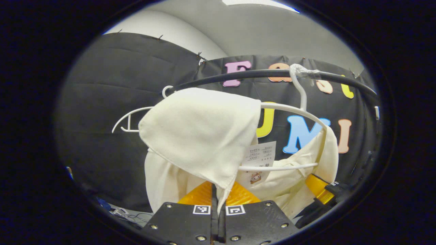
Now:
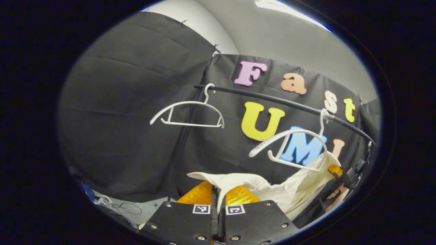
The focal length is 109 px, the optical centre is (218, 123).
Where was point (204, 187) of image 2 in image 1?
on the gripper
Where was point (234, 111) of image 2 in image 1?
hidden
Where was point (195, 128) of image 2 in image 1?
hidden
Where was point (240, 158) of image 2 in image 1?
hidden
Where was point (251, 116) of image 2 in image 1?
hidden
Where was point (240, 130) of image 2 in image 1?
hidden
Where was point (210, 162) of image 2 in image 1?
hidden
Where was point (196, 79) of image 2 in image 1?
hidden
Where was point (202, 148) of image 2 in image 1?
hidden
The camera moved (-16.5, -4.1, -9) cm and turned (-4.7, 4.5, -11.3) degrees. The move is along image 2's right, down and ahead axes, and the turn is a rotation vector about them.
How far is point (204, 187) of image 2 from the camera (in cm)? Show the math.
Same point in image 1: it moves with the camera, so can't triangulate
Depth ≈ 10.7 cm
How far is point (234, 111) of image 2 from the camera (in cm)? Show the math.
Same point in image 1: hidden, so can't triangulate
Depth ≈ 93.4 cm
